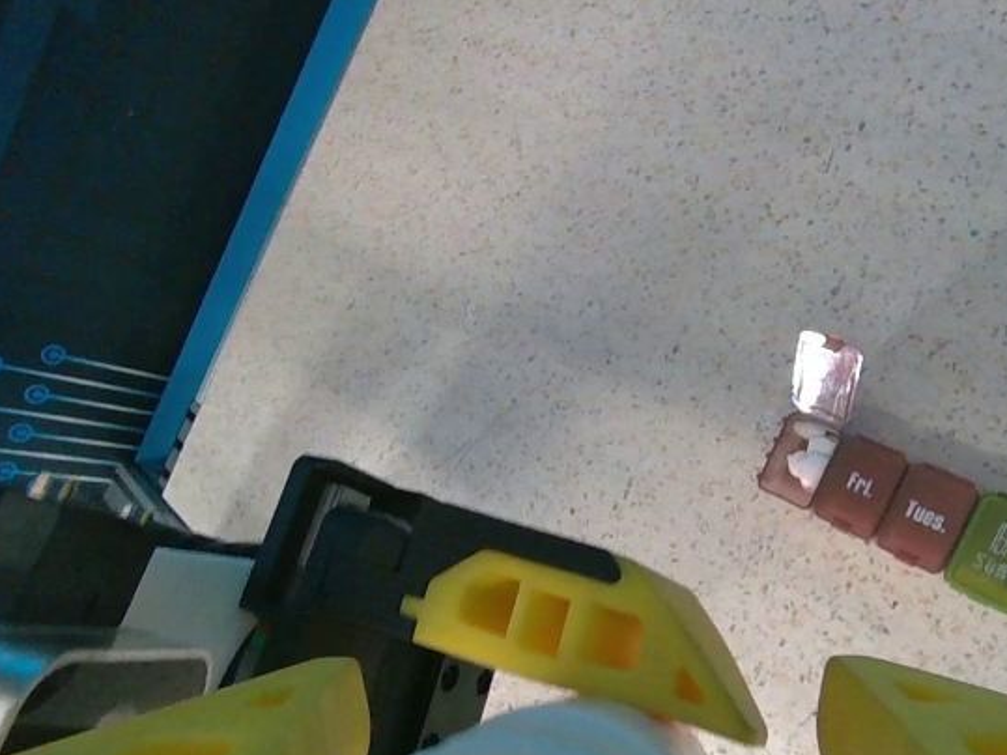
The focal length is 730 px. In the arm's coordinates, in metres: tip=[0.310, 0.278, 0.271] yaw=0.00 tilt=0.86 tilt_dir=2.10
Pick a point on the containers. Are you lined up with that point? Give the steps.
Containers: pixel (910, 499)
Spot straight below the gripper: (592, 694)
Gap right in the image ~ 0.011 m
Gap up in the image ~ 0.051 m
Image right, in the arm's axes = (cos(yaw), sin(yaw)) = (cos(0.00), sin(0.00)) = (1.000, 0.000)
Image up, in the arm's axes = (-sin(yaw), cos(yaw)) = (0.000, 1.000)
Move = gap right * image right + gap up * image up = 0.011 * (1.000, 0.000) + 0.051 * (0.000, 1.000) = (0.011, 0.051) m
New position = tip + move = (0.310, 0.278) + (0.011, 0.051) = (0.321, 0.329) m
Distance to move = sqrt(0.011**2 + 0.051**2) = 0.052 m
Lined up (within 0.02 m)? 0.052 >= 0.02, so no
